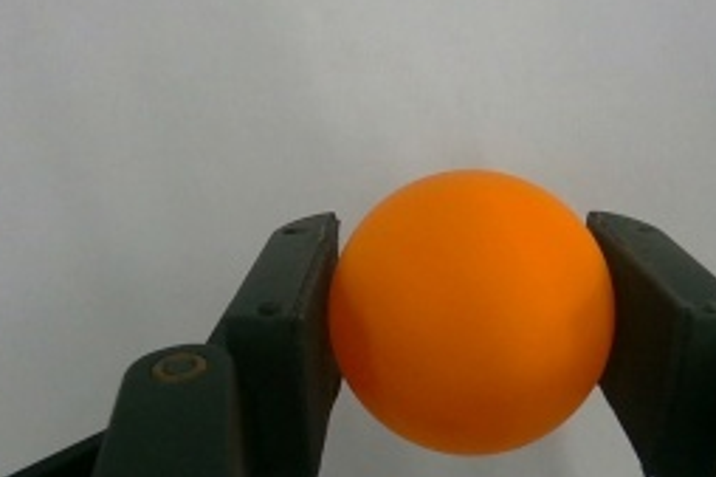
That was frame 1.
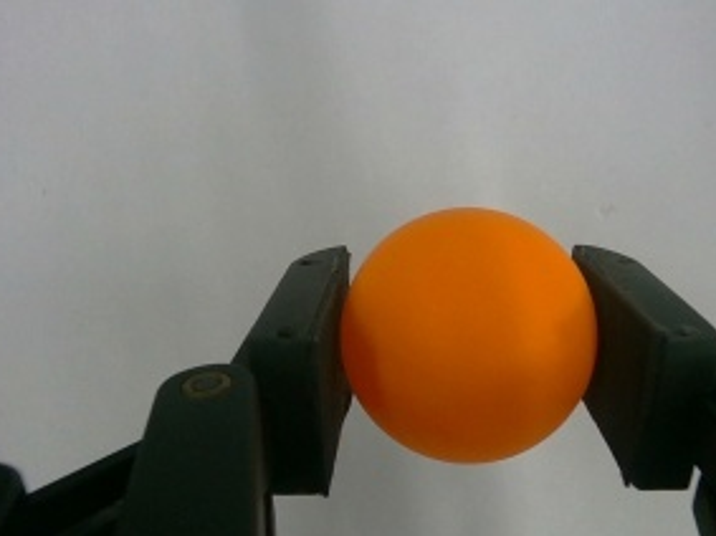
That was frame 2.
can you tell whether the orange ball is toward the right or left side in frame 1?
right
